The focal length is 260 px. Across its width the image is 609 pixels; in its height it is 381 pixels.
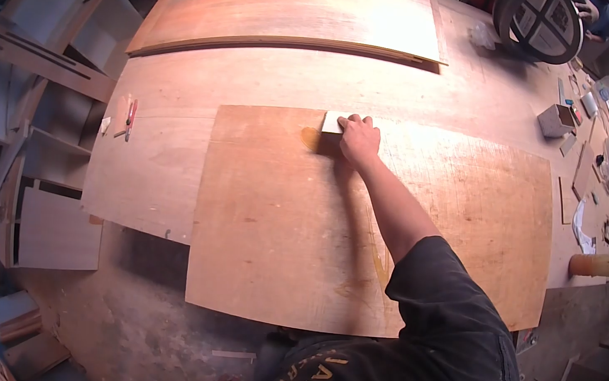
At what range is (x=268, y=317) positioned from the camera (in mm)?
620

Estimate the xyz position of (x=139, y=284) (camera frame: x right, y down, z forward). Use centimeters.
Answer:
(-119.0, 66.3, 146.7)

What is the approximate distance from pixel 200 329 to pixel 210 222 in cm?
116.1

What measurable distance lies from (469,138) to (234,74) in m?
0.784

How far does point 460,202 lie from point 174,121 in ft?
3.072

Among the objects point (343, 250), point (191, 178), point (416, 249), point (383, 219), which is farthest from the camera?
point (191, 178)

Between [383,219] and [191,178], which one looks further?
[191,178]

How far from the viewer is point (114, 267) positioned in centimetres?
149.3

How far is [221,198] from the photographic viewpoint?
68.2cm

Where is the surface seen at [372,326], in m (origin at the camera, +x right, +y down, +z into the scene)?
(0.184, 0.363, 0.599)

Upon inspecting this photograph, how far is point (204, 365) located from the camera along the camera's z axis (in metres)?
1.335

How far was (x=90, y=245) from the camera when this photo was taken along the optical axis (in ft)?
4.909

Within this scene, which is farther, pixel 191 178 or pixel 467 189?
pixel 191 178

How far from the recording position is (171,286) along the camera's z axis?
1464 millimetres

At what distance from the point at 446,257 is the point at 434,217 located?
35.9cm

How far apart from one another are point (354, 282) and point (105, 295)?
6.582ft

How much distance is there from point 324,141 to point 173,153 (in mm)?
480

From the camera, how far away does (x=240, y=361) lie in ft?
4.340

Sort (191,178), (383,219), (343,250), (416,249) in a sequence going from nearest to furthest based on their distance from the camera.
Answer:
1. (416,249)
2. (383,219)
3. (343,250)
4. (191,178)

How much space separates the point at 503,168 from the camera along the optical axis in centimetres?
63.1

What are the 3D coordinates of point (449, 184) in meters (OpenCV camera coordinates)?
(0.410, -0.020, 0.643)

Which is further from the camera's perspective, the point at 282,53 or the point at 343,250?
the point at 282,53

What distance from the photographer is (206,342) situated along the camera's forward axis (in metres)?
1.376
